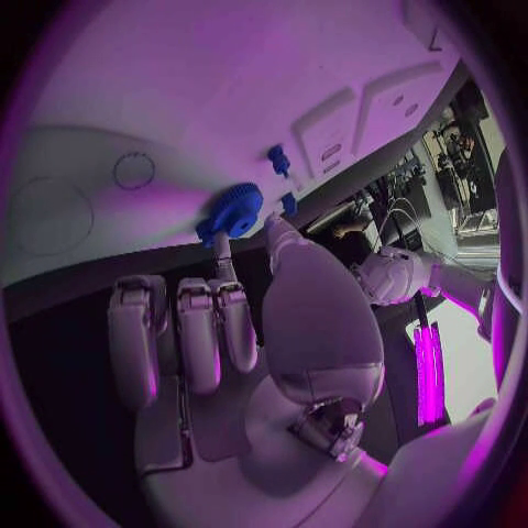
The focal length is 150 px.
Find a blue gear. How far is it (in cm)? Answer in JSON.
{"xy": [235, 211], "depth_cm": 13.8}
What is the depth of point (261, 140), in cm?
9.2
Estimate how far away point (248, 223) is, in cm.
15.3
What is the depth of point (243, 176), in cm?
12.1
